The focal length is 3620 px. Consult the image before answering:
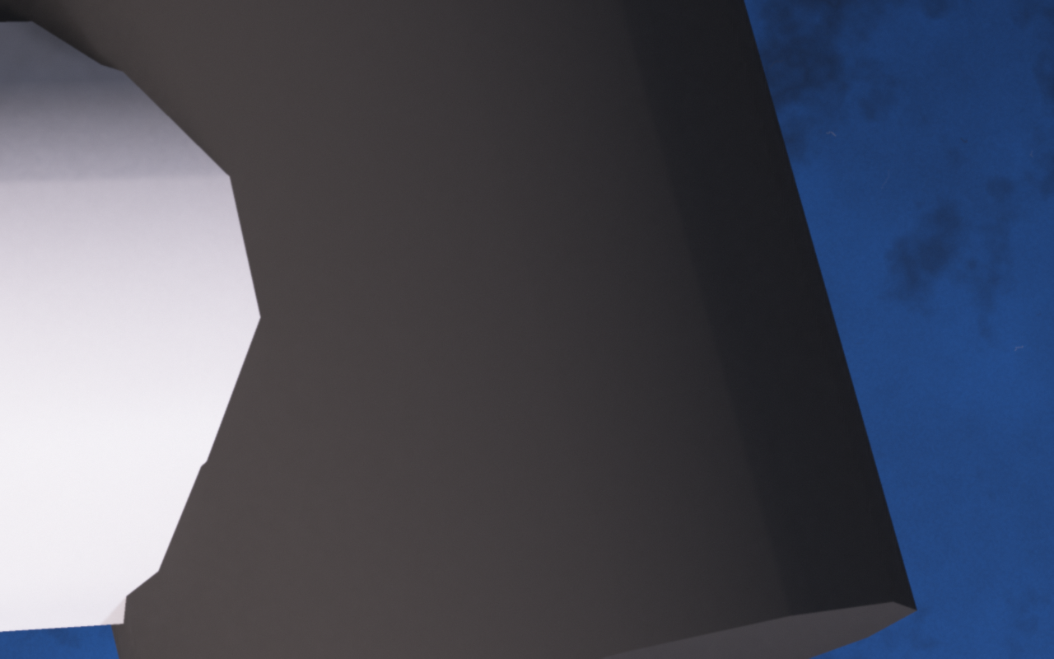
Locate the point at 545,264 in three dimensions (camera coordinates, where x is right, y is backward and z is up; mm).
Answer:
(2, -457, 8)

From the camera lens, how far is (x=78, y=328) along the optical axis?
17.86 inches

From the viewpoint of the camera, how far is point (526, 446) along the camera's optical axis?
0.451 meters

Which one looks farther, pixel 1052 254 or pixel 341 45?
pixel 1052 254

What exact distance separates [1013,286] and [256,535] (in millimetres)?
466

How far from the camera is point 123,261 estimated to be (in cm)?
45.7

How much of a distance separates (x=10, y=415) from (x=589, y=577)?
0.075 m

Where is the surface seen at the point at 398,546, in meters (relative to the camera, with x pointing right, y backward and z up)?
(-0.016, -0.449, -0.027)

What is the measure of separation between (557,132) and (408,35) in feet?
0.074

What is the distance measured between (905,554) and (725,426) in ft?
1.412

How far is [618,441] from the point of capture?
1.491ft

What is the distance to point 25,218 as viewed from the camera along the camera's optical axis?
0.455 meters

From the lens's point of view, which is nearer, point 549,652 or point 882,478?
point 549,652

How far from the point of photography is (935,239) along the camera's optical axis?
0.899 metres

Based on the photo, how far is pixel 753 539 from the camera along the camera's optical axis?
0.458 meters

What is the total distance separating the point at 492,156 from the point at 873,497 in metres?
0.075

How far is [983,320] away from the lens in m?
0.895

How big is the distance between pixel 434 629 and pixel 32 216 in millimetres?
73

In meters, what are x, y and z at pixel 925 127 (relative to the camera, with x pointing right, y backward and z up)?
(0.099, -0.904, 0.051)

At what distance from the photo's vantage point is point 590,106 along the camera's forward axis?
0.466m

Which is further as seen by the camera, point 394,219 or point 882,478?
point 882,478
